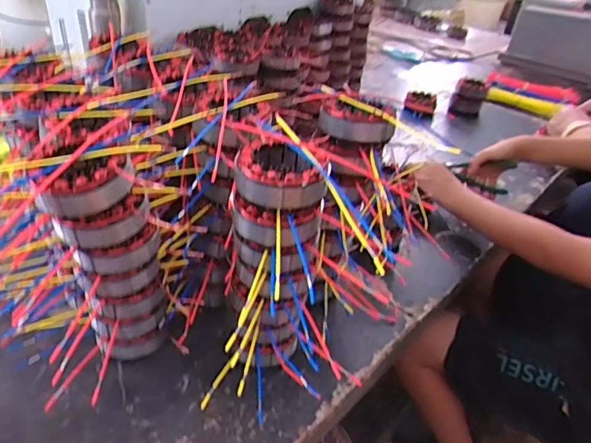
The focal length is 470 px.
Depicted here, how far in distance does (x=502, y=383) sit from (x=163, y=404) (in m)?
0.558

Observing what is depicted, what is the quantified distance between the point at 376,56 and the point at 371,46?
13.8 centimetres

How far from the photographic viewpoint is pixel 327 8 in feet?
3.809

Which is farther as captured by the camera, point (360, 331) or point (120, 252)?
point (360, 331)

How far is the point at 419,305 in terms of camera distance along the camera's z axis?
2.204 feet

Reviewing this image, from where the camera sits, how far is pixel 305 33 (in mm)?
1060

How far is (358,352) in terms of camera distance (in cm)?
60.2

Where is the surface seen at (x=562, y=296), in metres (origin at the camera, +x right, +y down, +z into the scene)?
(0.404, 0.113, 0.749)

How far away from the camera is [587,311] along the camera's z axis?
28.39 inches

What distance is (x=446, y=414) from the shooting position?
87.2 cm

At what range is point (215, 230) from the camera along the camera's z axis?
1.857ft

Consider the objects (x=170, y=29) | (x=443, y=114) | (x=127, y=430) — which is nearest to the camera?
(x=127, y=430)

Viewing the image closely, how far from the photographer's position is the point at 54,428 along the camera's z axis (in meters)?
0.467

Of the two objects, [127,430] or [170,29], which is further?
[170,29]

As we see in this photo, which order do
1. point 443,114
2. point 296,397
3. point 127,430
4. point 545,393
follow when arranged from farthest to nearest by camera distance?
point 443,114 → point 545,393 → point 296,397 → point 127,430

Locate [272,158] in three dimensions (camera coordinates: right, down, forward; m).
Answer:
(-0.023, -0.062, 0.468)

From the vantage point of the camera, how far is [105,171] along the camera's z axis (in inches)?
15.18

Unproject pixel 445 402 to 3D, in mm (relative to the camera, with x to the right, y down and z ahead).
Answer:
(265, 323, 863)

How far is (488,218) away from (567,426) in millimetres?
332

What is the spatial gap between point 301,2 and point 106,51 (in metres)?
0.659

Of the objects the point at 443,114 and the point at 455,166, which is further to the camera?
the point at 443,114

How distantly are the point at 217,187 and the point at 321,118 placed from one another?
0.147 meters

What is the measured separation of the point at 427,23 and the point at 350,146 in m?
1.767
